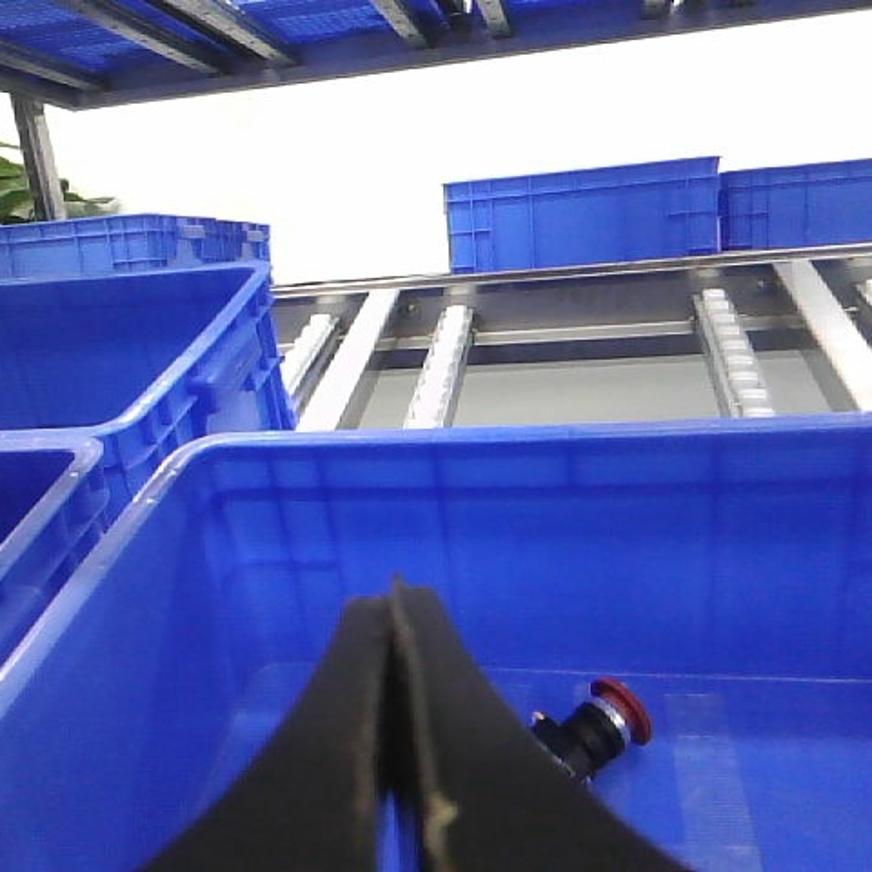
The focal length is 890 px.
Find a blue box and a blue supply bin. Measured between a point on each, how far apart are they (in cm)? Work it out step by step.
Blue box: at (644, 209), depth: about 141.9 cm
Blue supply bin: at (756, 571), depth: about 46.8 cm
Offset in the image plane: about 46.5 cm
Depth offset = 141.9 - 46.8 = 95.1 cm
Straight-line distance = sqrt(offset in the image plane^2 + depth offset^2) = sqrt(46.5^2 + 95.1^2) = 105.9 cm
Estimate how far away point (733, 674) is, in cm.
50.1
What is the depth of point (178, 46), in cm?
183.6
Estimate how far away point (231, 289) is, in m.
0.805
